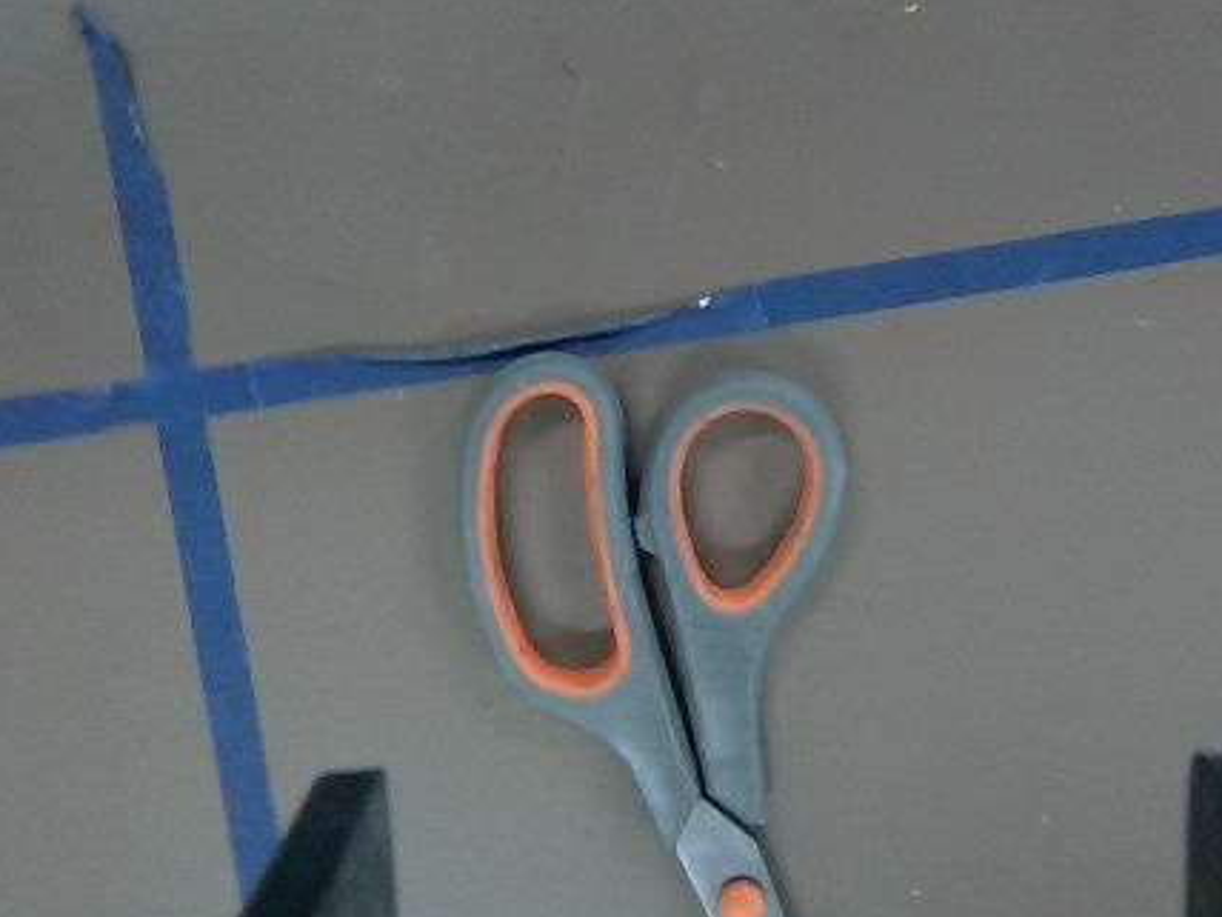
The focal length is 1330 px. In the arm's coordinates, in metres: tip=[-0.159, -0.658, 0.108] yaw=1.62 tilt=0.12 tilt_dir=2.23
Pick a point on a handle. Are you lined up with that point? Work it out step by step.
Handle: pixel (623, 701)
Going straight down, the gripper lands at: (697, 583)
Error right in the picture ≈ -0.015 m
Error up in the picture ≈ -0.024 m
Picture right, in the arm's axes = (cos(yaw), sin(yaw)) = (cos(1.62), sin(1.62)) = (-0.049, 0.999)
Picture up, in the arm's axes = (-sin(yaw), cos(yaw)) = (-0.999, -0.049)
Move = error right · picture right + error up · picture up = -0.015 · (-0.049, 0.999) + (-0.024) · (-0.999, -0.049) = (0.025, -0.014) m
New position = tip + move = (-0.159, -0.658) + (0.025, -0.014) = (-0.134, -0.672) m
Distance to move = √(0.025² + (-0.014)²) = 0.029 m
Lined up (within 0.02 m)? 0.029 ≥ 0.02, so no
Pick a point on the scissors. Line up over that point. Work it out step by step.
Scissors: pixel (692, 652)
Going straight down, the gripper lands at: (697, 583)
Error right in the picture ≈ -0.002 m
Error up in the picture ≈ -0.015 m
Picture right, in the arm's axes = (cos(yaw), sin(yaw)) = (cos(1.62), sin(1.62)) = (-0.049, 0.999)
Picture up, in the arm's axes = (-sin(yaw), cos(yaw)) = (-0.999, -0.049)
Move = error right · picture right + error up · picture up = -0.002 · (-0.049, 0.999) + (-0.015) · (-0.999, -0.049) = (0.015, -0.001) m
New position = tip + move = (-0.159, -0.658) + (0.015, -0.001) = (-0.144, -0.659) m
Distance to move = √(0.015² + (-0.001)²) = 0.015 m
Lined up before the move (within 0.02 m)? 0.015 < 0.02, so yes
